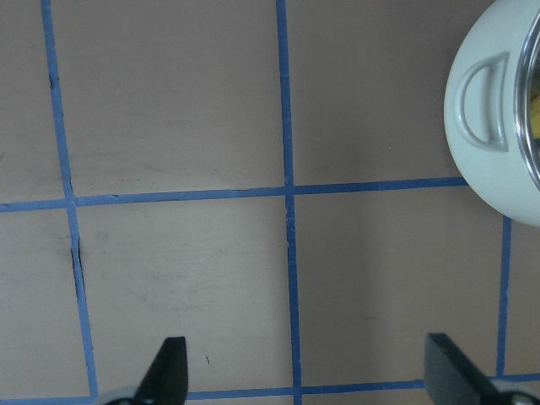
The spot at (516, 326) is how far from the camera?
0.450 m
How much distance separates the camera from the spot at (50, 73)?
0.403 m
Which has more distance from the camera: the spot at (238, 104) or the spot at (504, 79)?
The spot at (238, 104)
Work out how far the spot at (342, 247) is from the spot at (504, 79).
0.224 m
